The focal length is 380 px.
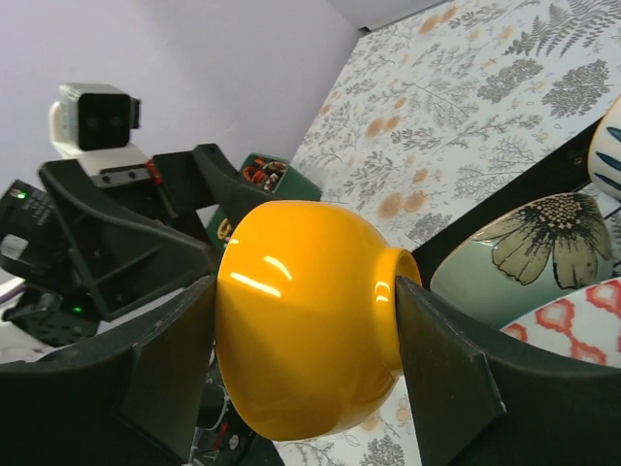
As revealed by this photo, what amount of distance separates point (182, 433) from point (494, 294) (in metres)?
0.189

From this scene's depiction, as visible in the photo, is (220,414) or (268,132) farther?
(268,132)

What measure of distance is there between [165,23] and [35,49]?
0.721 ft

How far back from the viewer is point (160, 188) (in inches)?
11.23

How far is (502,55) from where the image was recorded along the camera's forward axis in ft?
1.521

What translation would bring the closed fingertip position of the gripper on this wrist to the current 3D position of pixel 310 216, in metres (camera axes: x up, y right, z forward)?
(0.027, 0.001, 0.006)

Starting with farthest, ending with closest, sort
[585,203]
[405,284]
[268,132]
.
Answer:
[268,132], [585,203], [405,284]

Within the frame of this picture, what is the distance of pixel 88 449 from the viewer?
64mm

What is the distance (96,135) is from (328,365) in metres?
0.238

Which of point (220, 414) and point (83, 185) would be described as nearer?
point (83, 185)

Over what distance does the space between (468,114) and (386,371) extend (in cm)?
41.2

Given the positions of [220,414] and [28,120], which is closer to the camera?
[220,414]

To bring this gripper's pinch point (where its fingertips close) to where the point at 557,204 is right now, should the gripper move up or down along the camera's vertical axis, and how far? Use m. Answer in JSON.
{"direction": "up", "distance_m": 0.038}

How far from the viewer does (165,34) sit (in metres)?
0.710

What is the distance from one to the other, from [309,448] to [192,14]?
76.2 centimetres

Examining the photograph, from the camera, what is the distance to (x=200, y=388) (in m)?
0.120

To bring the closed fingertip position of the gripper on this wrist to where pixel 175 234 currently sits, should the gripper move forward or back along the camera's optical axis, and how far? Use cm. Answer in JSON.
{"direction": "forward", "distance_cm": 5.4}

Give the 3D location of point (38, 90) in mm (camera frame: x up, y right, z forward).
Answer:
(249, -464, 641)

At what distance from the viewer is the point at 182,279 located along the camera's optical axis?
20.4 cm

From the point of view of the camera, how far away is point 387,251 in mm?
150

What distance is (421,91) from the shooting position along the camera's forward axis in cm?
56.3

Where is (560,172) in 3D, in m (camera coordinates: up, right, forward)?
(0.047, 0.181, 0.274)

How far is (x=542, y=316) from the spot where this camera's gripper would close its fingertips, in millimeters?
117

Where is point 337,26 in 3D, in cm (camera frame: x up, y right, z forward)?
(47.8, 6.0, 86.0)

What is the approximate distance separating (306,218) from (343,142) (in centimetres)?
55.7

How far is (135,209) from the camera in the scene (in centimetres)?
27.0

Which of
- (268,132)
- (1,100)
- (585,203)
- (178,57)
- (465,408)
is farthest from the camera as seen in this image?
(268,132)
